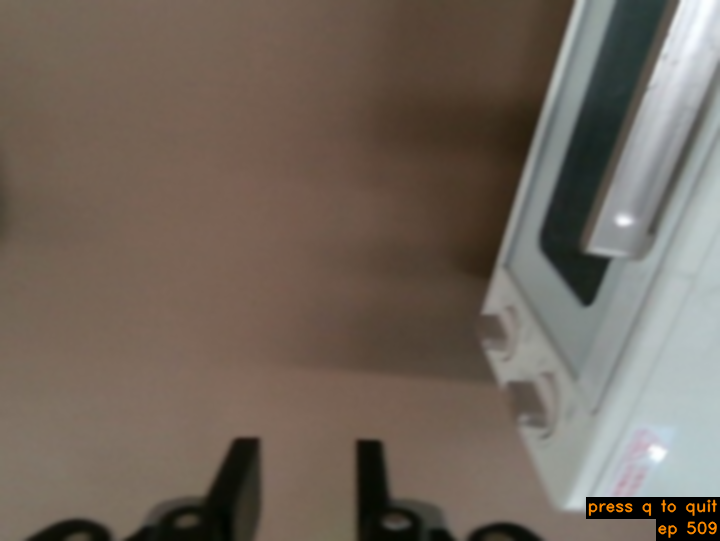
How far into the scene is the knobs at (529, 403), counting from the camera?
346 mm
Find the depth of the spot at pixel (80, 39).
374 mm
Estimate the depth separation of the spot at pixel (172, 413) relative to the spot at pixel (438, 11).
134 mm
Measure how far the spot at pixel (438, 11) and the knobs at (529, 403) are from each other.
253 mm
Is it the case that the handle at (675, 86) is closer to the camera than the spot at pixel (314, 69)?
Yes
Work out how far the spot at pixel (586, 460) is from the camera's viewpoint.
301 mm
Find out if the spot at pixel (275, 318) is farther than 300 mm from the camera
Yes
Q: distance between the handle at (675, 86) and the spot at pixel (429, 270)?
267 mm
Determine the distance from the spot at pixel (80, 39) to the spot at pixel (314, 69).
150 mm
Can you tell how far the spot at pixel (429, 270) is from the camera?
479 mm
